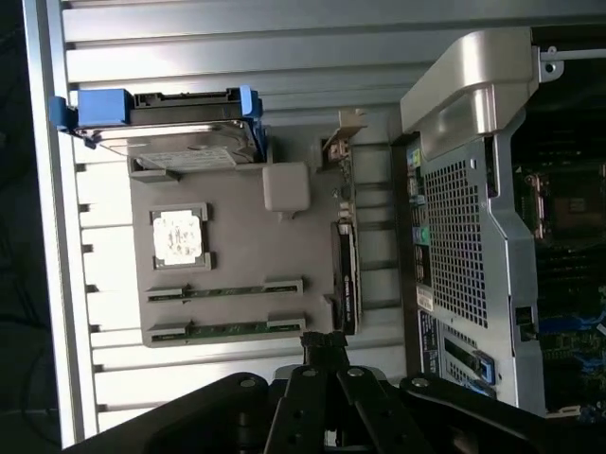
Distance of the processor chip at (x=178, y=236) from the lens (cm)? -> Around 35 centimeters.
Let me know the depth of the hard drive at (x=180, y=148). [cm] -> It's 25 centimeters away.
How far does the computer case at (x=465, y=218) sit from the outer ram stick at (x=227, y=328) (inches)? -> Approximately 9 inches.
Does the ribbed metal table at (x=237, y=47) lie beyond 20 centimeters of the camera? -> yes
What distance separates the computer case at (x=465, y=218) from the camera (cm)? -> Approximately 26 centimeters.
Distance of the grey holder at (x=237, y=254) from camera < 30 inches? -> yes
